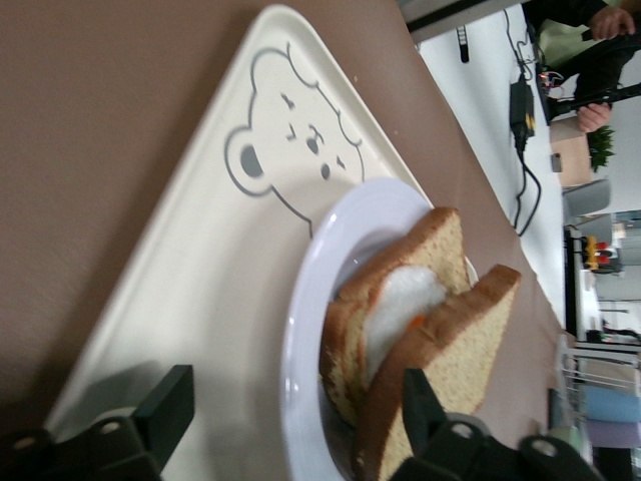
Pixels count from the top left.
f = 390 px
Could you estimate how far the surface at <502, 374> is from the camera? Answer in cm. The surface at <502, 374> sits about 55.6 centimetres away.
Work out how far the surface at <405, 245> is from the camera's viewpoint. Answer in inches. It's 10.1 inches away.
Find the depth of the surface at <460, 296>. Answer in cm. Approximately 25.7 centimetres.
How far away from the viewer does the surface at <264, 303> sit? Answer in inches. It's roughly 7.8 inches from the lens.
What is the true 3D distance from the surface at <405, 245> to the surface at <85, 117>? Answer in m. ~0.188 metres
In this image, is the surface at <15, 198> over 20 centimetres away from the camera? no
